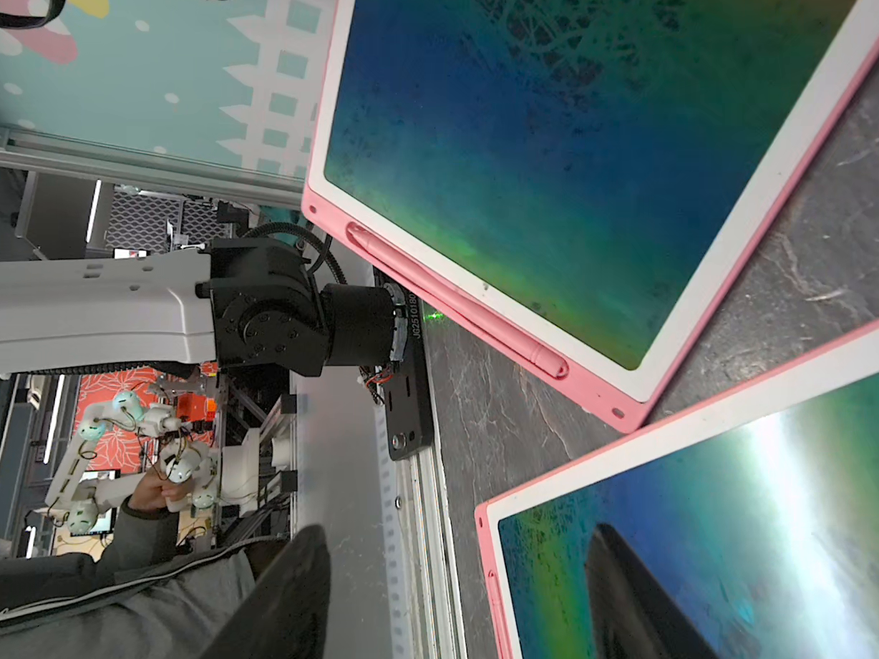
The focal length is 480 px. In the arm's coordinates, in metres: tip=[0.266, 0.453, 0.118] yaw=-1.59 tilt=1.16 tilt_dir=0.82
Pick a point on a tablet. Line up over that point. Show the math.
Tablet: at (606, 48)
Going straight down, the gripper lands at: (759, 508)
Error right in the picture ~ -0.011 m
Error up in the picture ~ 0.138 m
Picture right, in the arm's axes = (cos(yaw), sin(yaw)) = (cos(-1.59), sin(-1.59)) = (-0.019, -1.000)
Picture up, in the arm's axes = (-sin(yaw), cos(yaw)) = (1.000, -0.019)
Move = error right * picture right + error up * picture up = -0.011 * (-0.019, -1.000) + 0.138 * (1.000, -0.019) = (0.138, 0.008) m
New position = tip + move = (0.266, 0.453) + (0.138, 0.008) = (0.404, 0.461) m
Length of the move = sqrt(0.138**2 + 0.008**2) = 0.138 m
Lined up already (within 0.02 m)? 0.138 >= 0.02, so no
